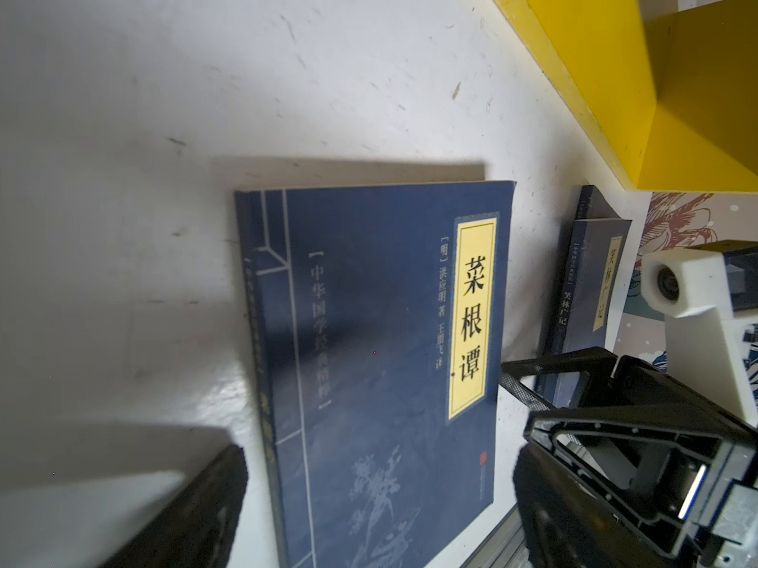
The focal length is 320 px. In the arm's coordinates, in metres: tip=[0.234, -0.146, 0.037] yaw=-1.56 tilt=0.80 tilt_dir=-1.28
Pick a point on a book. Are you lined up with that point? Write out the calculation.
Book: pixel (375, 269)
Going straight down, the gripper lands at: (332, 426)
Gap right in the picture ≈ 0.019 m
Gap up in the picture ≈ 0.048 m
Picture right, in the arm's axes = (cos(yaw), sin(yaw)) = (cos(-1.56), sin(-1.56)) = (0.011, -1.000)
Picture up, in the arm's axes = (-sin(yaw), cos(yaw)) = (1.000, 0.011)
Move = gap right · picture right + gap up · picture up = 0.019 · (0.011, -1.000) + 0.048 · (1.000, 0.011) = (0.048, -0.018) m
New position = tip + move = (0.234, -0.146) + (0.048, -0.018) = (0.282, -0.164) m
Distance to move = √(0.048² + (-0.018)²) = 0.051 m
Lined up (within 0.02 m)? 0.051 ≥ 0.02, so no
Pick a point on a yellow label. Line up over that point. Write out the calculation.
Yellow label: pixel (476, 233)
Going straight down, the gripper lands at: (332, 426)
Gap right in the picture ≈ 0.079 m
Gap up in the picture ≈ 0.053 m
Picture right, in the arm's axes = (cos(yaw), sin(yaw)) = (cos(-1.56), sin(-1.56)) = (0.011, -1.000)
Picture up, in the arm's axes = (-sin(yaw), cos(yaw)) = (1.000, 0.011)
Move = gap right · picture right + gap up · picture up = 0.079 · (0.011, -1.000) + 0.053 · (1.000, 0.011) = (0.054, -0.078) m
New position = tip + move = (0.234, -0.146) + (0.054, -0.078) = (0.288, -0.224) m
Distance to move = √(0.054² + (-0.078)²) = 0.095 m
Lined up before moving (within 0.02 m)? 0.095 ≥ 0.02, so no
